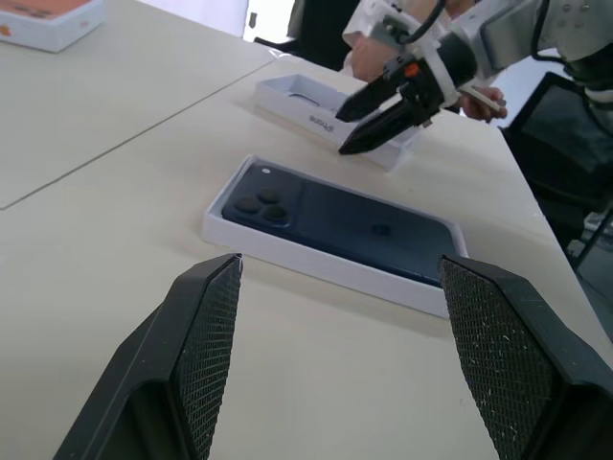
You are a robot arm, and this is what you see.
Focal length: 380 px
Determine whether the spot at 578,49 or the spot at 373,311 is closer to the camera. the spot at 373,311
Between the spot at 244,79 and the spot at 180,301, which is nearer the lens? the spot at 180,301
The spot at 62,41 is further than the spot at 499,370 by how much? 32.9 cm
What distance is there between the spot at 180,301 and the spot at 373,311? 17.0 cm
